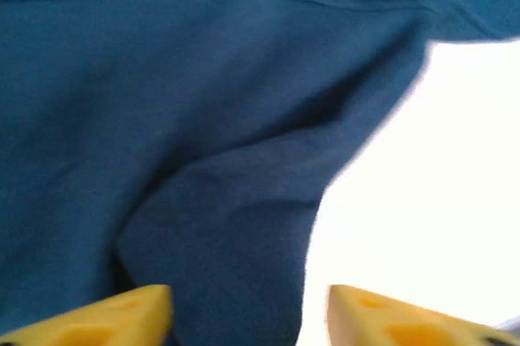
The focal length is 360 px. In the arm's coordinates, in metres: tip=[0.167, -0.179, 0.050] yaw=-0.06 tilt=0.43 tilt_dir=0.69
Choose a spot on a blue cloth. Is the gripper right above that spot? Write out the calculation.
Blue cloth: pixel (165, 106)
Going straight down, the gripper lands at: (236, 286)
Error right in the image ≈ -0.016 m
Error up in the image ≈ 0.051 m
Image right, in the arm's axes = (cos(yaw), sin(yaw)) = (cos(-0.06), sin(-0.06)) = (0.998, -0.060)
Image up, in the arm's axes = (-sin(yaw), cos(yaw)) = (0.060, 0.998)
Move = error right × image right + error up × image up = -0.016 × (0.998, -0.060) + 0.051 × (0.060, 0.998) = (-0.013, 0.052) m
Target = tip + move = (0.167, -0.179) + (-0.013, 0.052) = (0.154, -0.127) m
Distance to move = √((-0.013)² + 0.052²) = 0.054 m
Lined up (within 0.02 m)? 0.054 ≥ 0.02, so no
